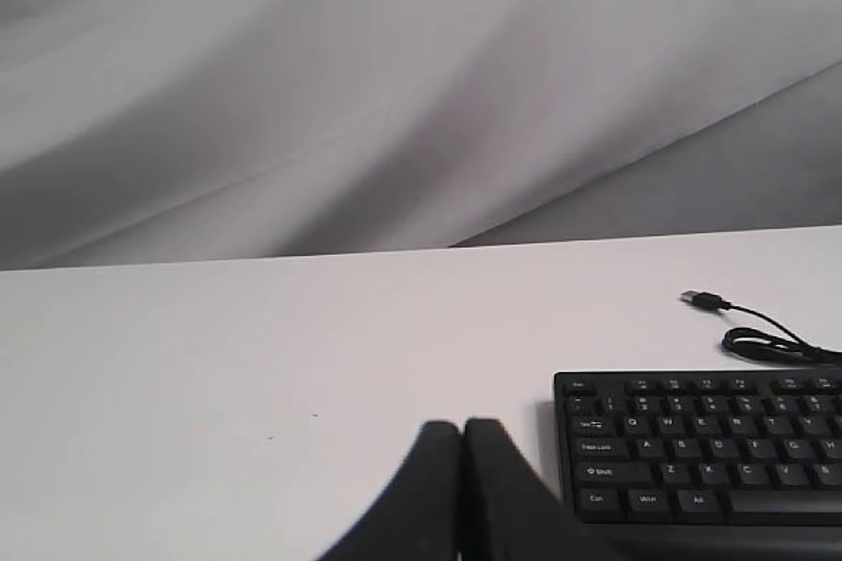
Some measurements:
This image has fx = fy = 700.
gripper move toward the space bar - Right 0.140 metres; down 0.137 metres; forward 0.187 metres
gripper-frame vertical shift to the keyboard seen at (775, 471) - Down 0.128 metres
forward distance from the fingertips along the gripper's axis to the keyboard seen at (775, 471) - 0.205 metres
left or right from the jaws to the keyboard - Right
